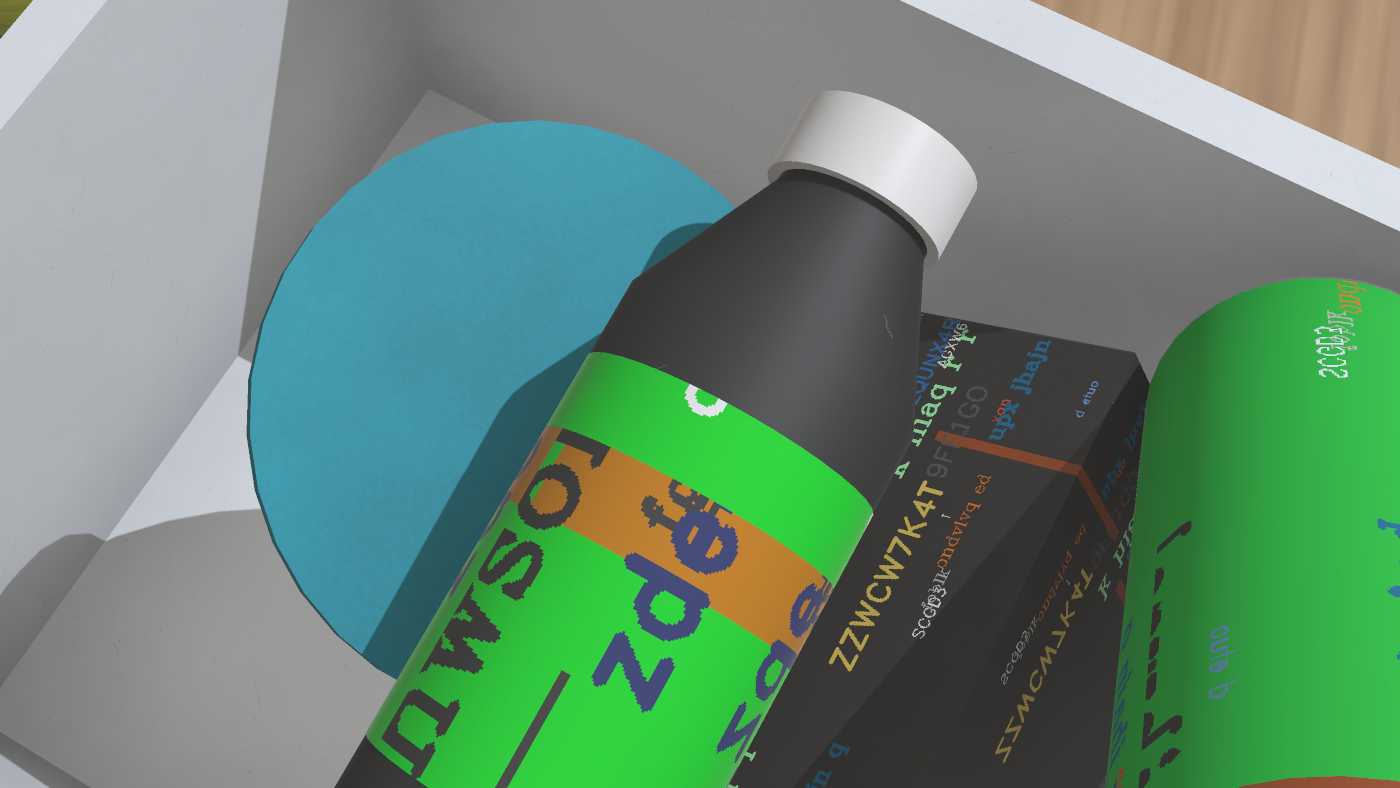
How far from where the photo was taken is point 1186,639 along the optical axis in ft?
0.580

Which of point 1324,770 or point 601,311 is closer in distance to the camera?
point 1324,770

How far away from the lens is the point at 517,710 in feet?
0.642

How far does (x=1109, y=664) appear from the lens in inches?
10.71

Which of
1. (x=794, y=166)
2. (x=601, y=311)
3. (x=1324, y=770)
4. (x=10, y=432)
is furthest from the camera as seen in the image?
(x=10, y=432)

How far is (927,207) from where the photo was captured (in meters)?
0.223

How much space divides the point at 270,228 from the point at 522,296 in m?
0.115

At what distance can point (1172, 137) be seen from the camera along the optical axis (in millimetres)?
245

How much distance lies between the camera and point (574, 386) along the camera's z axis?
8.62 inches

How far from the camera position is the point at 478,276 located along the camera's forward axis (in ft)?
0.799

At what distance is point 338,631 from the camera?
0.231 meters

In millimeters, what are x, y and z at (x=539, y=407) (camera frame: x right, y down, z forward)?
(-26, 2, 246)

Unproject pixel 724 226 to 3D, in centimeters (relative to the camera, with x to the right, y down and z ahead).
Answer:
(0.4, -2.5, 22.2)

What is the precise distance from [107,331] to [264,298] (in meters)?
0.057

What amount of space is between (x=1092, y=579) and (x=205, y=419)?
203 millimetres

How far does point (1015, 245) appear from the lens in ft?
0.982

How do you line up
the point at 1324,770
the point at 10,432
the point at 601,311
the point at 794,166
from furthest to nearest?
1. the point at 10,432
2. the point at 601,311
3. the point at 794,166
4. the point at 1324,770

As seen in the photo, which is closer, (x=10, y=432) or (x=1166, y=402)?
(x=1166, y=402)

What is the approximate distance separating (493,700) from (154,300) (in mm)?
151

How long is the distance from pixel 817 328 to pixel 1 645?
0.206 m

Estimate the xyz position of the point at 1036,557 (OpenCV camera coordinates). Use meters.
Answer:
(0.054, 0.026, 0.243)

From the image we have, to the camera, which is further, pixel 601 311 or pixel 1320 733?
pixel 601 311

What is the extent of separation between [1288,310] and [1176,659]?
0.268 feet
